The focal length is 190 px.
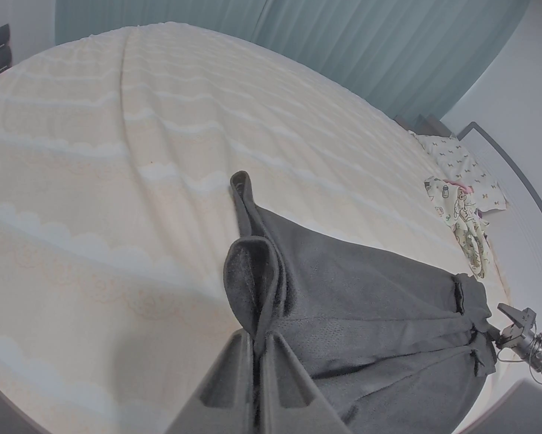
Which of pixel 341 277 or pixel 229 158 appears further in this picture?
pixel 229 158

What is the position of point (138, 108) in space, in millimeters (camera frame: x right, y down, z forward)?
(-143, -124, 171)

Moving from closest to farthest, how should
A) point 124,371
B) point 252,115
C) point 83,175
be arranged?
point 124,371
point 83,175
point 252,115

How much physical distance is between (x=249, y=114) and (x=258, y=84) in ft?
0.543

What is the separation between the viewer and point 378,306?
147 mm

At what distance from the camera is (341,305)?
0.131m

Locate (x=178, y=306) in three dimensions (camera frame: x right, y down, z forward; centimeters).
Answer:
(-5.1, 4.9, 9.3)

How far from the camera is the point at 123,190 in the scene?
11.5 cm

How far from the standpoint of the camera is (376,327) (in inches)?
5.19

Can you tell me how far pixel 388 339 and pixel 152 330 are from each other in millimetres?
178

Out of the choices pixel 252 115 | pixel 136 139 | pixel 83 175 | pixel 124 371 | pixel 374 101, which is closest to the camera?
pixel 124 371

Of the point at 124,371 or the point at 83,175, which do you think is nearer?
the point at 124,371

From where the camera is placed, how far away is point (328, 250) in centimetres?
16.0

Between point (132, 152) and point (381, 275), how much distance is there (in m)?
0.253

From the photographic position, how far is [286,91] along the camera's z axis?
393mm

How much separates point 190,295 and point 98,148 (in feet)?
0.452

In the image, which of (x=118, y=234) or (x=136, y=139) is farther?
(x=136, y=139)

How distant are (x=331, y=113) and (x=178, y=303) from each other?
1.632ft

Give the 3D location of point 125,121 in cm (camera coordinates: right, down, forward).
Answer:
(-14.2, -9.9, 15.1)

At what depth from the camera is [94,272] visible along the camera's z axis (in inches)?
3.10

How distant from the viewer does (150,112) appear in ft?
0.571

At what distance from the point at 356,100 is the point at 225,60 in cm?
68.5

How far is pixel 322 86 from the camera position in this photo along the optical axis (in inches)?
24.88
